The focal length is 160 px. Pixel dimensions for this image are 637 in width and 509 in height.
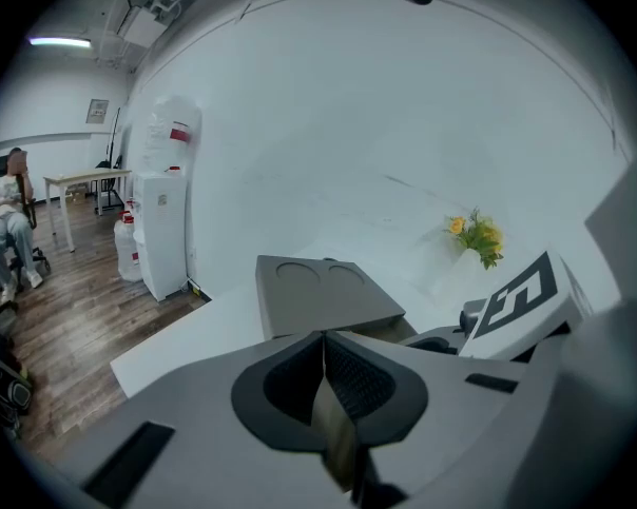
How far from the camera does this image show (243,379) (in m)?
0.05

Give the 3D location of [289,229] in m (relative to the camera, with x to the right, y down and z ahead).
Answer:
(-0.113, -0.099, 0.614)

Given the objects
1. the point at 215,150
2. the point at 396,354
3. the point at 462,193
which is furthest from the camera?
the point at 215,150

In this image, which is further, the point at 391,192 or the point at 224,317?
the point at 391,192

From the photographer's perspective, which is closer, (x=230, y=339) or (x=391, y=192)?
(x=230, y=339)

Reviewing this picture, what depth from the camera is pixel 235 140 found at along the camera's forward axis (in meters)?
0.60

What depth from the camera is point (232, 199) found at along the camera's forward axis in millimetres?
683

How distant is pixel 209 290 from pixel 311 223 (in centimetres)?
90.9

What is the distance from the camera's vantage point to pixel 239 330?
188mm

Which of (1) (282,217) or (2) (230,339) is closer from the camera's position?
(2) (230,339)

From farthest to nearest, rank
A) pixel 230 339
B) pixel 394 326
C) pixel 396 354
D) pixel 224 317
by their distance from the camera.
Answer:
pixel 394 326 → pixel 224 317 → pixel 230 339 → pixel 396 354

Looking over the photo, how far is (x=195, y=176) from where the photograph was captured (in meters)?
0.75

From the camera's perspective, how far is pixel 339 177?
0.49m

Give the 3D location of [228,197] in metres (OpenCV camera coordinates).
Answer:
(-0.433, -0.275, 0.690)

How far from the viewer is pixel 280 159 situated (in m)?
0.55

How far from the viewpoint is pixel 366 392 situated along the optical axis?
63 millimetres

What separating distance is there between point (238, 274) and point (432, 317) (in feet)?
2.81

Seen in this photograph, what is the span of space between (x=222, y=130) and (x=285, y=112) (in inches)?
14.90

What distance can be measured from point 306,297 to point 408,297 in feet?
1.10

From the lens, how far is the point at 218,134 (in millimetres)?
623

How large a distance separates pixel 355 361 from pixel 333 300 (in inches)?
6.22

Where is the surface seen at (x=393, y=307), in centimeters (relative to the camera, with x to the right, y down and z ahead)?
(13.2, 9.3, 25.4)

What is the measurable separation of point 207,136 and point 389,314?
1116 millimetres
